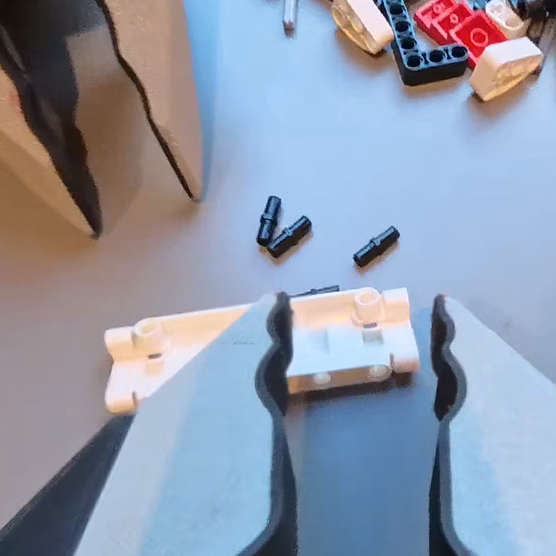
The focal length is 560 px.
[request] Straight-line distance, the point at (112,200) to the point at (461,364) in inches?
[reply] 6
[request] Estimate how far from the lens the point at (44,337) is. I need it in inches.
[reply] 7
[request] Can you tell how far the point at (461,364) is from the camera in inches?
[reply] 4
